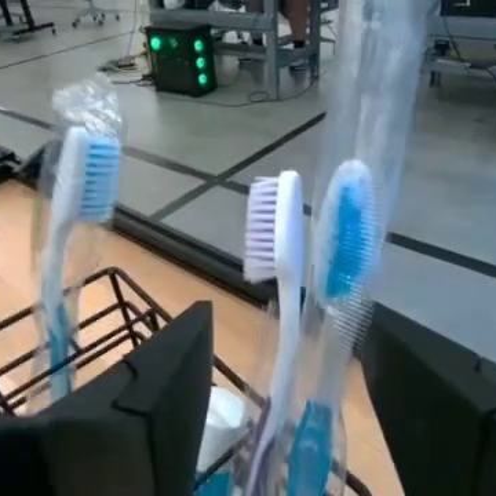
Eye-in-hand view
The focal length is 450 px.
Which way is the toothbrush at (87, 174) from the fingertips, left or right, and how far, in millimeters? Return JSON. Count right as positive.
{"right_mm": -57}

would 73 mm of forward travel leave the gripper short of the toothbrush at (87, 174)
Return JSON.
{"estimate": false}

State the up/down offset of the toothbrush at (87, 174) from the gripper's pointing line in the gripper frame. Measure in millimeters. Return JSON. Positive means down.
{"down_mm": -30}

